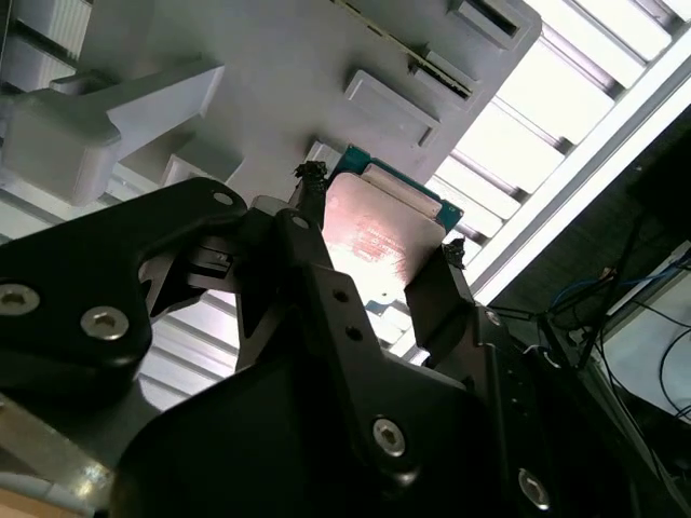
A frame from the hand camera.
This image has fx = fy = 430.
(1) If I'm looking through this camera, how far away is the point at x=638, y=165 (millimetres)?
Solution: roughly 1099 mm
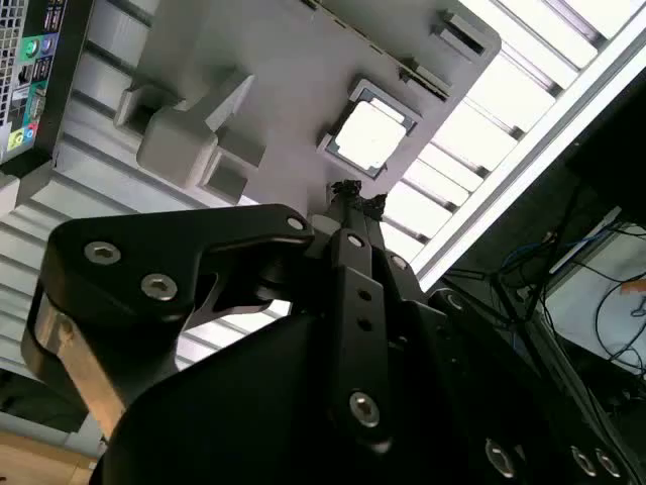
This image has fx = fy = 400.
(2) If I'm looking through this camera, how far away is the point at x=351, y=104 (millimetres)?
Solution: roughly 304 mm
